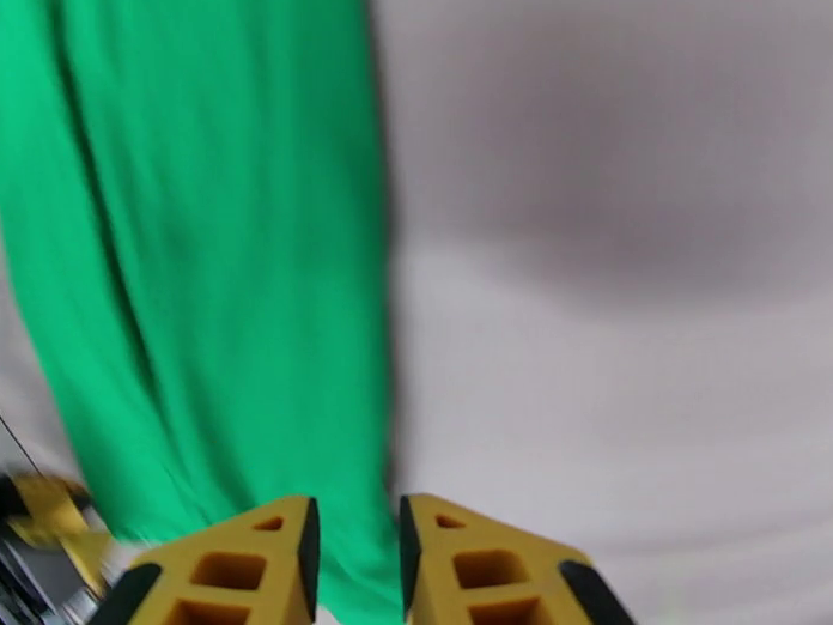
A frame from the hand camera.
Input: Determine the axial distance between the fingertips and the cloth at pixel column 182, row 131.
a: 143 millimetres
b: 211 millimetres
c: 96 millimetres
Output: c
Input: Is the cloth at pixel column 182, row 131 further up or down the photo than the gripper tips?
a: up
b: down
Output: a
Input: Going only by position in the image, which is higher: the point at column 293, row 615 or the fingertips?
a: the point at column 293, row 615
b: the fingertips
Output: b
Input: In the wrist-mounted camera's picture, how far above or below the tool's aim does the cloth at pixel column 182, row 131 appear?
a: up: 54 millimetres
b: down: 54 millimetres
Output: a
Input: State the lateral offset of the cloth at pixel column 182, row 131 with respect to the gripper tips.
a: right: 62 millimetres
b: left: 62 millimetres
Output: b
